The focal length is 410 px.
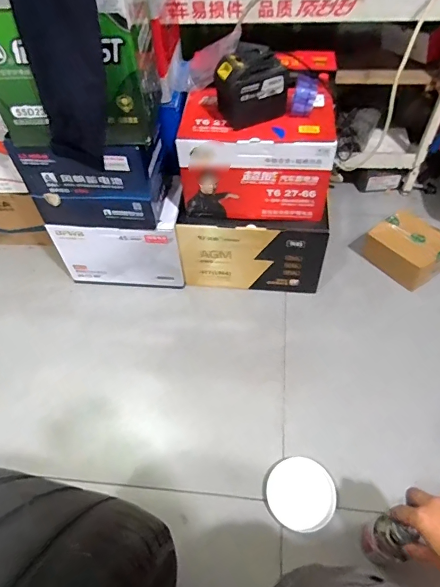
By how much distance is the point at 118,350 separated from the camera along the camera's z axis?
933 mm

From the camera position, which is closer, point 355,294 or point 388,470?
point 388,470

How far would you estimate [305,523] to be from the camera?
694mm

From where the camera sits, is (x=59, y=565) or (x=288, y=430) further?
(x=288, y=430)

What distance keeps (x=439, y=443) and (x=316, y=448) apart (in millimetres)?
243

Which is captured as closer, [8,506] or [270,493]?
[8,506]

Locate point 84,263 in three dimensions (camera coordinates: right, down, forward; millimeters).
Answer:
(-313, -69, 958)

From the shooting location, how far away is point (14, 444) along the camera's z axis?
2.615ft

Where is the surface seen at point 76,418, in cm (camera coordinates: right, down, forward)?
(-28.9, 25.2, 83.6)

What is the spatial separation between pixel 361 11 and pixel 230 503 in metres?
0.934

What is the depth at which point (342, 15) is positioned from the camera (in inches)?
31.16

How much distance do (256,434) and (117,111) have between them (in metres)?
0.615

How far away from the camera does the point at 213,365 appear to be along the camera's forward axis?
874mm

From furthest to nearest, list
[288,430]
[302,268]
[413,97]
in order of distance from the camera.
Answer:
1. [413,97]
2. [302,268]
3. [288,430]

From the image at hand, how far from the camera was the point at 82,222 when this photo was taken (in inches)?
33.39

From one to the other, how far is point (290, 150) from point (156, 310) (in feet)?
1.602

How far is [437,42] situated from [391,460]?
0.857m

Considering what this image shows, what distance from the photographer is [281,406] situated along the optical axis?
2.734 feet

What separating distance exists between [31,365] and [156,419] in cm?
31.7

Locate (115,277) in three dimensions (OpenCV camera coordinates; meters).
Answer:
(-0.254, -0.039, 1.001)

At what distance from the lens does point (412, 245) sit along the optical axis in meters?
0.924

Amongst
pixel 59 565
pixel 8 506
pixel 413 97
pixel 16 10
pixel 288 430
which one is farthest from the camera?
pixel 413 97

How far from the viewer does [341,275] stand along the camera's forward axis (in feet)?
3.314
